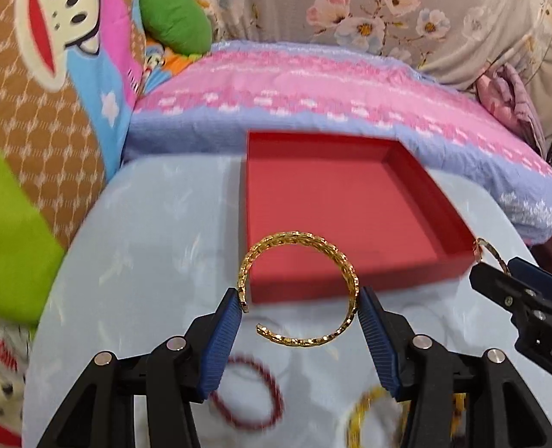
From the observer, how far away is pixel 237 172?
366 millimetres

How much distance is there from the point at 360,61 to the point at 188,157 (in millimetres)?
871

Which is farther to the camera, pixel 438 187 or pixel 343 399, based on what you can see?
pixel 438 187

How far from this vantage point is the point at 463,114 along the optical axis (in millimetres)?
663

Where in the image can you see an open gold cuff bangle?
(297, 288)

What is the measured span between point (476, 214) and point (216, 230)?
391 millimetres

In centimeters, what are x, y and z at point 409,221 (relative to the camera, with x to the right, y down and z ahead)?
(17.3, -0.3, 31.4)

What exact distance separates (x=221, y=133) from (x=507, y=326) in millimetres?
498

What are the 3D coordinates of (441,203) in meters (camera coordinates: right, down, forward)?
(0.209, -0.026, 0.287)

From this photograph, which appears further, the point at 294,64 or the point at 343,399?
the point at 294,64

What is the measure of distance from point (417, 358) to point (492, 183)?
23.38 inches

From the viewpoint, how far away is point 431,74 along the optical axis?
941 millimetres

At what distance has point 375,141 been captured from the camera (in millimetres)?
382

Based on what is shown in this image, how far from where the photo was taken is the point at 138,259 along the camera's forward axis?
0.25m

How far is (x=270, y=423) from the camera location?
0.510 feet

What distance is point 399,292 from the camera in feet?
0.79

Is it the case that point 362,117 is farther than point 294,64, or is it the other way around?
point 294,64

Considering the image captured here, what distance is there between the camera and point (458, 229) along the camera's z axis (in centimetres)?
25.3
